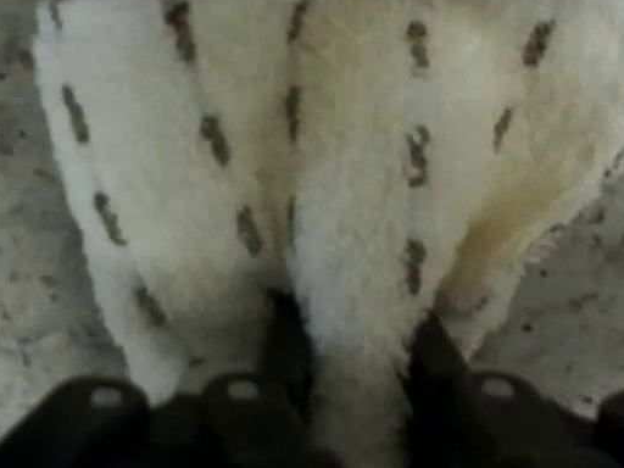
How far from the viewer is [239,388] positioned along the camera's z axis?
124mm

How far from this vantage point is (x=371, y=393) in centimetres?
14.4

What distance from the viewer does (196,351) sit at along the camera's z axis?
154 mm

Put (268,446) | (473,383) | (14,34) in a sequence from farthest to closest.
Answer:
(14,34) > (473,383) > (268,446)

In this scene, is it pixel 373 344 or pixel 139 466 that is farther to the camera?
pixel 373 344

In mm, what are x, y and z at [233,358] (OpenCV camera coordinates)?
(-14, 22, 153)

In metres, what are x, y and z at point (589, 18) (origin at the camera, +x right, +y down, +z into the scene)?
(0.043, -0.034, 0.151)

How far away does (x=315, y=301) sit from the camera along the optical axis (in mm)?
146

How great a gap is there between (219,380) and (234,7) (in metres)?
0.06

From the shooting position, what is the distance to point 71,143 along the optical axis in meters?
0.15

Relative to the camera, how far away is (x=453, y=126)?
0.15 metres

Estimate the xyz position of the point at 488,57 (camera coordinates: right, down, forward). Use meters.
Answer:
(0.027, -0.028, 0.149)

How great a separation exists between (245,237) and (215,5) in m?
0.04

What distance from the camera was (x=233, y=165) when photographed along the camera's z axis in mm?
148

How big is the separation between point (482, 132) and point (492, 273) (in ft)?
0.08

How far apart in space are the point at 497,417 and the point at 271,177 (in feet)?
0.17

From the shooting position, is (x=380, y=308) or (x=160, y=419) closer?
(x=160, y=419)

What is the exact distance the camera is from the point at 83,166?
0.15 metres

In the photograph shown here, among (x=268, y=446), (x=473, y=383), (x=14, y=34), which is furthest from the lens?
(x=14, y=34)

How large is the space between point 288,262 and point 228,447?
0.164 ft

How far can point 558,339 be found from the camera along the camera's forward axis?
0.19 meters

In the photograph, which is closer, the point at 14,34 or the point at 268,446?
the point at 268,446
